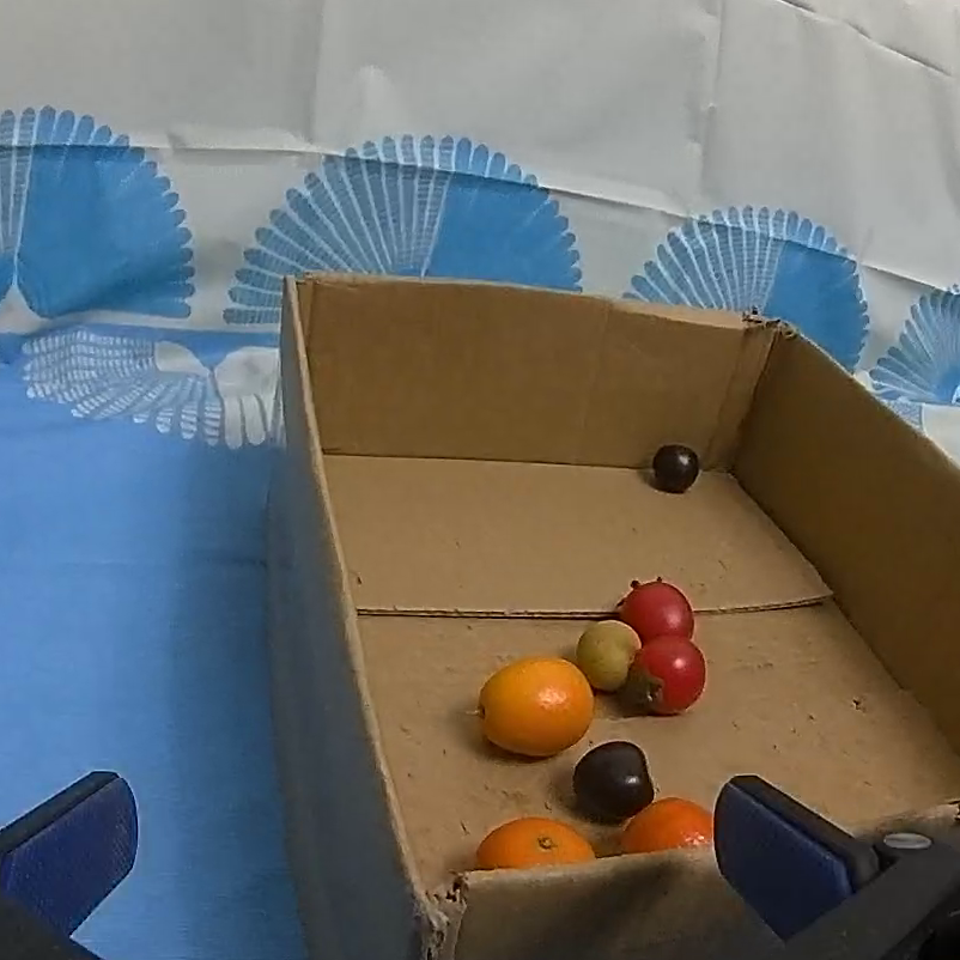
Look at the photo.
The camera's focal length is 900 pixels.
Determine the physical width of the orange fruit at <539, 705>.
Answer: 4.2 centimetres
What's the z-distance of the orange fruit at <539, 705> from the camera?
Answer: 31.6 centimetres
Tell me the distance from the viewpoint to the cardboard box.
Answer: 46.6 centimetres
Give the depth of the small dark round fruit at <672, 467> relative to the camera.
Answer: 50.0 centimetres
